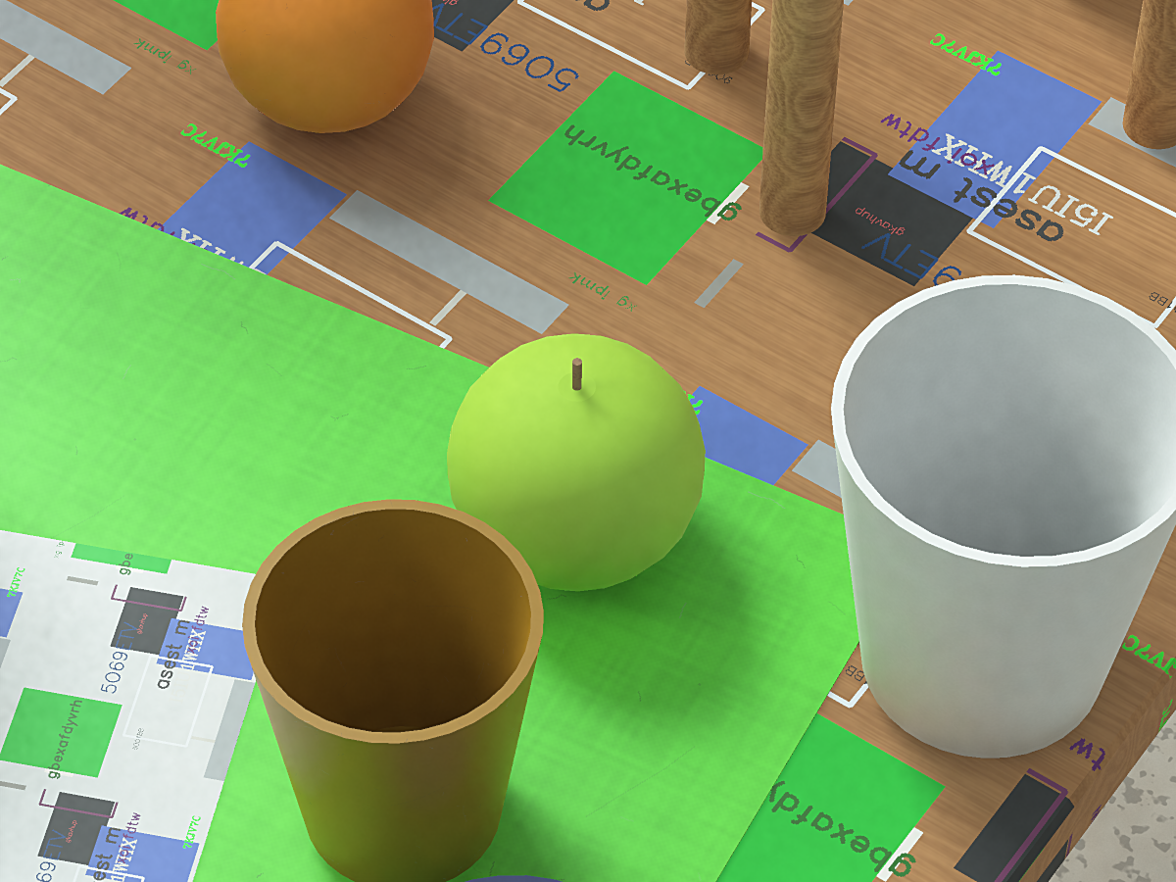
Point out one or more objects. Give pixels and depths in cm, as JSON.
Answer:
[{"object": "cup", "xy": [396, 662], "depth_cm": 100.0}]

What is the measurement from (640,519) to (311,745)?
0.12 metres

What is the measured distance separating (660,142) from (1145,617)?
213mm

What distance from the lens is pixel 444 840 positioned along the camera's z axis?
970mm

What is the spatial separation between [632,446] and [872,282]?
0.14 m

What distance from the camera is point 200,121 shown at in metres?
1.16

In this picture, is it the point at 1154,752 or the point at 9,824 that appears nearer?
the point at 9,824

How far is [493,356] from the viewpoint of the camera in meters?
1.10

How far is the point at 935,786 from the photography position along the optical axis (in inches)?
39.82

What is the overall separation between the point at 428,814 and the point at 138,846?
0.09 meters

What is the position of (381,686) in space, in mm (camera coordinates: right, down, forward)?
(-53, 63, 1005)

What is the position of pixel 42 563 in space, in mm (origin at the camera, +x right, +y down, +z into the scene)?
(-146, 33, 1053)

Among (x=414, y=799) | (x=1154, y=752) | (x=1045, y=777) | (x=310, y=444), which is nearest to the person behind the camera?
(x=414, y=799)

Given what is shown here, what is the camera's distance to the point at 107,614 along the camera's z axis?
1042 millimetres

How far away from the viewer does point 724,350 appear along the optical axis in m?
1.10

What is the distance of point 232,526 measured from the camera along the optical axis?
106.1cm

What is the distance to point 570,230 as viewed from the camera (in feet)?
3.71

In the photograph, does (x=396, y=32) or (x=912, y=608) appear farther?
(x=396, y=32)
